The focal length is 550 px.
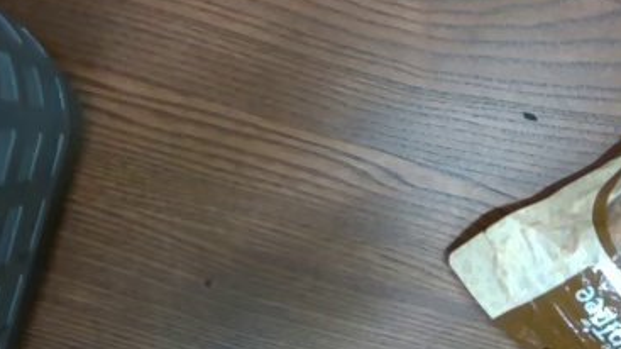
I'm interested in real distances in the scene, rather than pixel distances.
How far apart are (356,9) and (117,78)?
134 millimetres

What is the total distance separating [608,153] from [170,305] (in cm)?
26.6

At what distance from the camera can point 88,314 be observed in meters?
0.323

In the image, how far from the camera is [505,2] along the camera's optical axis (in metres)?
0.301

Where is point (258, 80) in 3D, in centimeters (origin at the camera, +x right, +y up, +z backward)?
(-2.7, 5.1, -31.3)

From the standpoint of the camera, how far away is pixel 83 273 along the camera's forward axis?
0.322 m

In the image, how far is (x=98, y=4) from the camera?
1.042 ft

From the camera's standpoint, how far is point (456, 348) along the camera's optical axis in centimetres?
30.8

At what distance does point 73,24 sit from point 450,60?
20.4 cm

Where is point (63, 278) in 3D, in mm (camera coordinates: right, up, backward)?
(-134, -58, -323)

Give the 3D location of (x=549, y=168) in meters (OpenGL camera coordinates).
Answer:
(0.138, 0.004, -0.302)

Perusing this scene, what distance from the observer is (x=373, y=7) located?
0.307 metres

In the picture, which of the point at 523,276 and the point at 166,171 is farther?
the point at 166,171

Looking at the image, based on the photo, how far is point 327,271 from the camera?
1.025 feet

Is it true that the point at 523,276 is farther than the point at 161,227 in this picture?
No

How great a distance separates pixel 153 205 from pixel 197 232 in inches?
1.09

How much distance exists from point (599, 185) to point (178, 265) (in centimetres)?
23.9

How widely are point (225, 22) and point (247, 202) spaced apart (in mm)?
98

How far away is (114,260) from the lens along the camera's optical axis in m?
0.321

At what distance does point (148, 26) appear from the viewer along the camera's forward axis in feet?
1.037
